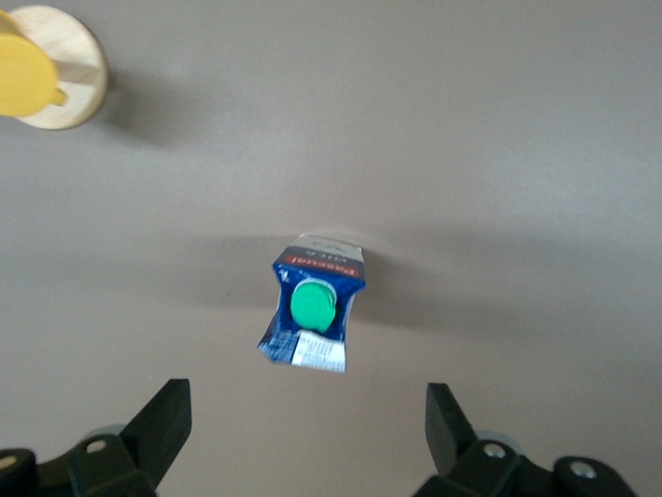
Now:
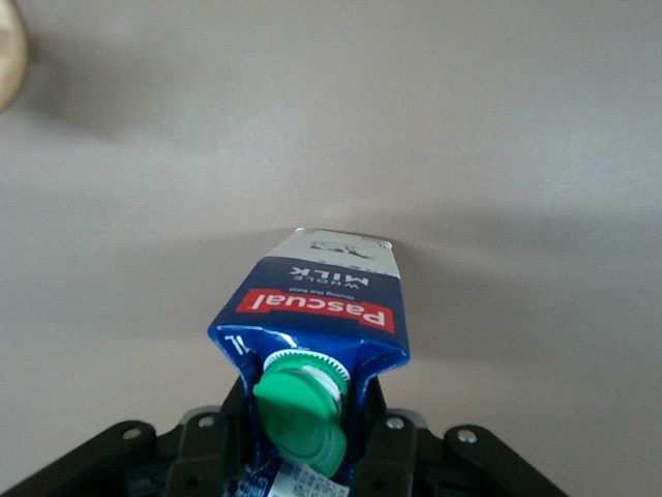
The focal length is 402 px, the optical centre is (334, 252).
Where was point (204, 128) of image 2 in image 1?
[232, 144]
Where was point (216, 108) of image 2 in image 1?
[242, 130]
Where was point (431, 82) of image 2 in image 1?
[394, 121]
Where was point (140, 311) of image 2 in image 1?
[176, 274]
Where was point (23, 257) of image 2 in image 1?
[90, 230]
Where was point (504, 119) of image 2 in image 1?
[443, 149]
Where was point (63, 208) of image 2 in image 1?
[123, 196]
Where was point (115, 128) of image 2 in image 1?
[167, 140]
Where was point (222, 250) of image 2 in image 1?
[240, 231]
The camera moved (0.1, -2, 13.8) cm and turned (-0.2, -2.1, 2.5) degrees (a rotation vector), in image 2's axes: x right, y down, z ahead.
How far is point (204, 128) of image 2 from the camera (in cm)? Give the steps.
Same point in image 1: (232, 144)
Lens distortion: small
With the camera's turn undone = (232, 144) rotated by (0.2, 2.1, -2.5) degrees = (243, 148)
Parallax in x = 243 - 204 = 39 px
Pixels from centre = 243 - 334 = -91 px
Depth = (focal length * move right - pixels from centre * move ahead) / parallax = (402 * 0.1 - (-91) * 13.8) / 39 = (40.2 - (-1255.8)) / 39 = 1296 / 39 = 33.2 cm
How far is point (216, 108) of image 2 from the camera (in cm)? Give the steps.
Same point in image 1: (242, 130)
Lens distortion: small
With the camera's turn undone = (242, 130) rotated by (0.2, 2.1, -2.5) degrees = (252, 133)
Parallax in x = 252 - 216 = 36 px
Pixels from centre = 252 - 334 = -82 px
Depth = (focal length * move right - pixels from centre * move ahead) / parallax = (402 * 0.1 - (-82) * 13.8) / 36 = (40.2 - (-1131.6)) / 36 = 1171.8 / 36 = 32.5 cm
